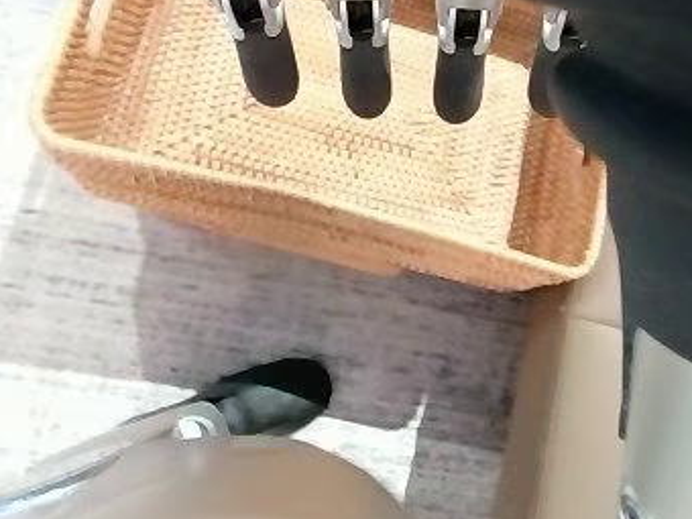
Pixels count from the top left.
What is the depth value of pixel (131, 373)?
That's 0.575 m.
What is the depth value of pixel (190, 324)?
That's 0.588 m.
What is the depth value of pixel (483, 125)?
That's 0.521 m.
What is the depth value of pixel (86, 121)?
That's 0.441 m.
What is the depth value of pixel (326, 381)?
That's 0.589 m.
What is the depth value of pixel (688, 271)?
That's 0.059 m.
